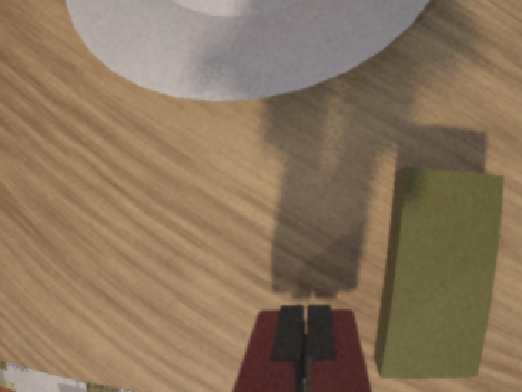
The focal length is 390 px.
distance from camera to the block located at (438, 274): 119 millimetres
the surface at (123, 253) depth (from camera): 156 millimetres
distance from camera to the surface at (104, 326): 157 millimetres
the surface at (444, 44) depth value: 138 millimetres
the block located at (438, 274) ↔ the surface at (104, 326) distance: 136 millimetres
